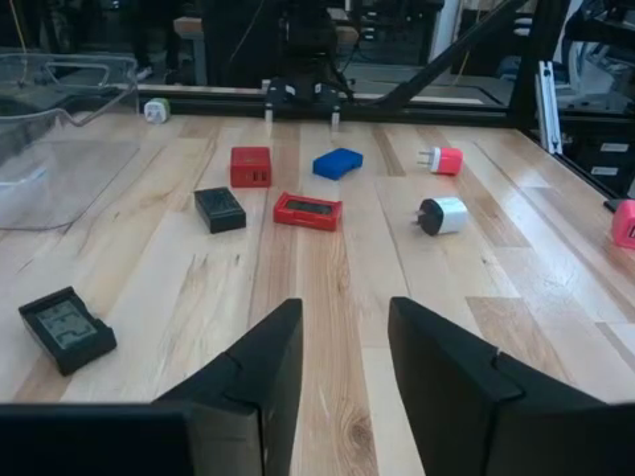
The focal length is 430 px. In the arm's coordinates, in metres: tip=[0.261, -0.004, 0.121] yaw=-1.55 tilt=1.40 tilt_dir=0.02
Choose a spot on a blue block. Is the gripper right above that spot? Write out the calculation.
Blue block: at (340, 160)
Spot straight below the gripper: below the picture
Gap right in the picture ≈ 0.025 m
Gap up in the picture ≈ 0.421 m
Picture right, in the arm's axes = (cos(yaw), sin(yaw)) = (cos(-1.55), sin(-1.55)) = (0.021, -1.000)
Picture up, in the arm's axes = (-sin(yaw), cos(yaw)) = (1.000, 0.021)
Move = gap right * picture right + gap up * picture up = 0.025 * (0.021, -1.000) + 0.421 * (1.000, 0.021) = (0.422, -0.016) m
Target = tip + move = (0.261, -0.004) + (0.422, -0.016) = (0.683, -0.020) m
Distance to move = sqrt(0.422^2 + (-0.016)^2) = 0.422 m
Lined up (within 0.02 m)? 0.422 >= 0.02, so no
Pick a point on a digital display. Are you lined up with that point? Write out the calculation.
Digital display: at (61, 317)
Spot straight below the gripper: below the picture
Gap right in the picture ≈ -0.173 m
Gap up in the picture ≈ 0.133 m
Picture right, in the arm's axes = (cos(yaw), sin(yaw)) = (cos(-1.55), sin(-1.55)) = (0.021, -1.000)
Picture up, in the arm's axes = (-sin(yaw), cos(yaw)) = (1.000, 0.021)
Move = gap right * picture right + gap up * picture up = -0.173 * (0.021, -1.000) + 0.133 * (1.000, 0.021) = (0.129, 0.176) m
Target = tip + move = (0.261, -0.004) + (0.129, 0.176) = (0.390, 0.172) m
Distance to move = sqrt(0.129^2 + 0.176^2) = 0.218 m
Lined up (within 0.02 m)? 0.218 >= 0.02, so no
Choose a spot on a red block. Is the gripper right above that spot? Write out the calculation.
Red block: at (249, 158)
Spot straight below the gripper: below the picture
Gap right in the picture ≈ -0.082 m
Gap up in the picture ≈ 0.386 m
Picture right, in the arm's axes = (cos(yaw), sin(yaw)) = (cos(-1.55), sin(-1.55)) = (0.021, -1.000)
Picture up, in the arm's axes = (-sin(yaw), cos(yaw)) = (1.000, 0.021)
Move = gap right * picture right + gap up * picture up = -0.082 * (0.021, -1.000) + 0.386 * (1.000, 0.021) = (0.384, 0.090) m
Target = tip + move = (0.261, -0.004) + (0.384, 0.090) = (0.645, 0.086) m
Distance to move = sqrt(0.384^2 + 0.090^2) = 0.394 m
Lined up (within 0.02 m)? 0.394 >= 0.02, so no
